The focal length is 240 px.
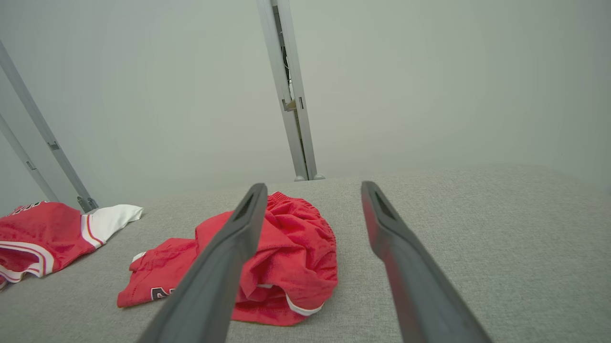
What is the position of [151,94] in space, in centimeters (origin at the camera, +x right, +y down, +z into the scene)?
(-51.1, -25.3, 76.8)

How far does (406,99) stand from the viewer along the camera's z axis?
2.163 ft

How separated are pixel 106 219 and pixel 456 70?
2.880ft

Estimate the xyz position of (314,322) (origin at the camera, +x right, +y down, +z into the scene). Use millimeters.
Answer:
(8, 142, 218)

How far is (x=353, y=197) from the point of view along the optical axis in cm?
39.6

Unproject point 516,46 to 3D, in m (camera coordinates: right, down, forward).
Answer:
(0.525, -0.310, 0.567)

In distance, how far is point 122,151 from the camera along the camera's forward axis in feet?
2.905

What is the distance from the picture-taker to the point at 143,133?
32.89 inches

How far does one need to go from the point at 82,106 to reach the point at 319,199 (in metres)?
0.980

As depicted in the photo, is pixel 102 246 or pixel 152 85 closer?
pixel 102 246

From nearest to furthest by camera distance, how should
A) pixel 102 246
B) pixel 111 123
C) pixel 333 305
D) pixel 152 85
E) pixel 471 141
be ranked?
pixel 333 305 < pixel 102 246 < pixel 471 141 < pixel 152 85 < pixel 111 123

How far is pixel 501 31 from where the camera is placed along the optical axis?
22.05 inches

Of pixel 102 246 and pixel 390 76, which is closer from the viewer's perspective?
pixel 102 246

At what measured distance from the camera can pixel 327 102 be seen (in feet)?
2.291

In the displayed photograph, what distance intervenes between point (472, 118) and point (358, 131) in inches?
12.44

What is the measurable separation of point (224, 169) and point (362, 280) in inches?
27.80

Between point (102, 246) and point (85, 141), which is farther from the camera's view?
point (85, 141)

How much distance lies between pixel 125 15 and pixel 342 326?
0.952m

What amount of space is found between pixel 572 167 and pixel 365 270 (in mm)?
824

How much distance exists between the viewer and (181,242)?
0.343 meters

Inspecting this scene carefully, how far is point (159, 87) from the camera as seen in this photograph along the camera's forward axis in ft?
2.478

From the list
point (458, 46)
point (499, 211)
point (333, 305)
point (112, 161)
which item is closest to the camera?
point (333, 305)

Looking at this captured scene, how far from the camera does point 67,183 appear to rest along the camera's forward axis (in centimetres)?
96.4
